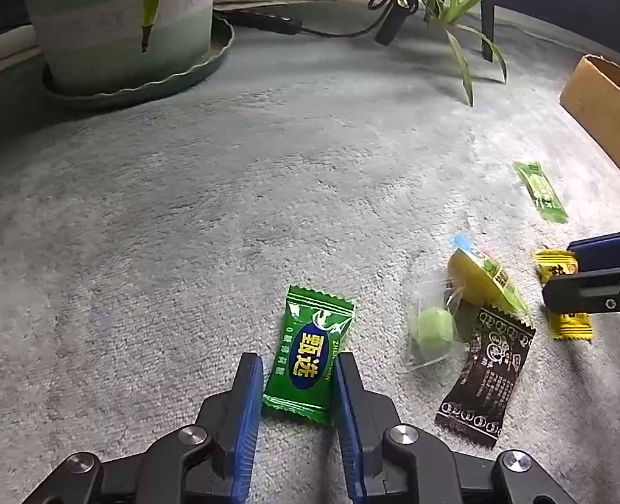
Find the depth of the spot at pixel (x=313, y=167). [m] 0.187 m.
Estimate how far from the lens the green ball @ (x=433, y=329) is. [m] 0.131 m.
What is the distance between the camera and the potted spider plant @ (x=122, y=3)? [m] 0.153 m.
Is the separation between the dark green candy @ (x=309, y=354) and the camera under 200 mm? Yep.
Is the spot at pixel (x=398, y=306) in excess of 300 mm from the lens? Nope.
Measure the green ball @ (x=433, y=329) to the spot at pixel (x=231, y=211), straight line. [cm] 9.9 cm.
